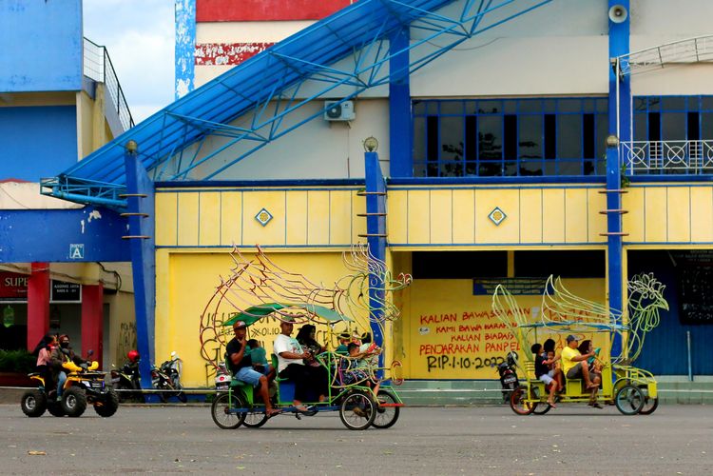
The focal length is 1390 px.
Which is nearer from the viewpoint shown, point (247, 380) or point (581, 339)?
point (247, 380)

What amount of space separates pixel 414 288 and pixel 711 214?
800 centimetres

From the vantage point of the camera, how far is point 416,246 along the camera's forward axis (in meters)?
31.9

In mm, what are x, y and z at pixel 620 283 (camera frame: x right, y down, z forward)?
(5877, 1006, 31016)

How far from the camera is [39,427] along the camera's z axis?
69.1 ft

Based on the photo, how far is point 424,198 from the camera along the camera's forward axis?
31.9m

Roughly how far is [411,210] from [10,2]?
13787 millimetres

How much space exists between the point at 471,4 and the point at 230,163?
23.3 ft

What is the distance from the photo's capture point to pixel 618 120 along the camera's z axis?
110 feet

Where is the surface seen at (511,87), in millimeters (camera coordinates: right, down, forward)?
(3800, -3683, 34031)

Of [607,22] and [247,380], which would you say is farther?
[607,22]

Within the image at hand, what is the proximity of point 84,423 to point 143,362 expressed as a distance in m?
9.33

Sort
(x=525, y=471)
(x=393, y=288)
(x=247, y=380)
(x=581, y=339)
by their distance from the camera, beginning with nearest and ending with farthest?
(x=525, y=471), (x=247, y=380), (x=393, y=288), (x=581, y=339)

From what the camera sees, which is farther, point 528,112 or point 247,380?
point 528,112

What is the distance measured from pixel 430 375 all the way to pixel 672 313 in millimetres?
6369

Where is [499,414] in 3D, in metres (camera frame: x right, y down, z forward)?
(2.65, 3.26, 25.75)

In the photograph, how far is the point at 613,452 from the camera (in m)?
15.8

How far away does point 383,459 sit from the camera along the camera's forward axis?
49.1ft

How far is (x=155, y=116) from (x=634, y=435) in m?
16.4

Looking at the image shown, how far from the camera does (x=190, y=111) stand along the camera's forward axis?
32.5m

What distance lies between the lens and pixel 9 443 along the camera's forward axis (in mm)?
17453

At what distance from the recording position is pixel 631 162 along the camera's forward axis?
32.8m

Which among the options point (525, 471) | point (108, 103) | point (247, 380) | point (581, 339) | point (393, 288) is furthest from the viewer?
point (108, 103)
